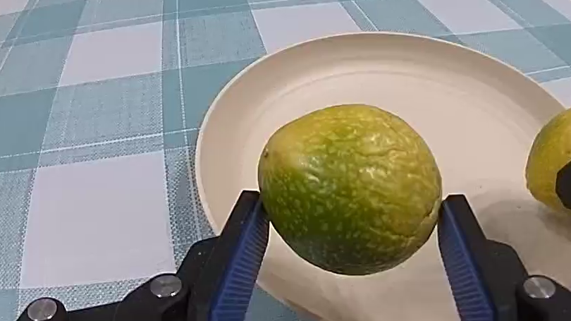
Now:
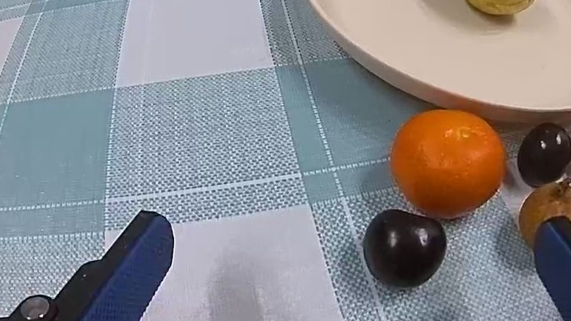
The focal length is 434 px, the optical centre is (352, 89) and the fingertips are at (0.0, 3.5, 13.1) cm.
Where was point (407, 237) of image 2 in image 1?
out of view
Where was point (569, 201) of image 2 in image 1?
out of view
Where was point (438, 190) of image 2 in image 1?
out of view
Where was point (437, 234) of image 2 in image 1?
out of view
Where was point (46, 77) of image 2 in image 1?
out of view
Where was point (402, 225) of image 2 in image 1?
out of view
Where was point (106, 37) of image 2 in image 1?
[10, 226]
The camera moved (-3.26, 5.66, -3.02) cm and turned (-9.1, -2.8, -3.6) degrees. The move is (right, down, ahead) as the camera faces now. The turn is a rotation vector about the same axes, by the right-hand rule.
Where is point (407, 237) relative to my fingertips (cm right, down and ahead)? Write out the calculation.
In image 1: out of view, so can't triangulate
Depth by eye ≈ 12.4 cm
Right of the camera ≈ 1.7 cm
Down from the camera ≈ 4.4 cm
From the fingertips = (right, down, depth) − fingertips = (1.7, 4.4, 12.4) − (0.0, 3.5, 13.1) = (1.7, 0.9, -0.7) cm
Between the fingers? yes
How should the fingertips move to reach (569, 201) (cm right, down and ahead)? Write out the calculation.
In image 1: out of view, so can't triangulate
Depth by eye ≈ 13.5 cm
Right of the camera ≈ 7.6 cm
Down from the camera ≈ 3.9 cm
From the fingertips = (right, down, depth) − fingertips = (7.6, 3.9, 13.5) − (0.0, 3.5, 13.1) = (7.6, 0.4, 0.4) cm
Between the fingers? no
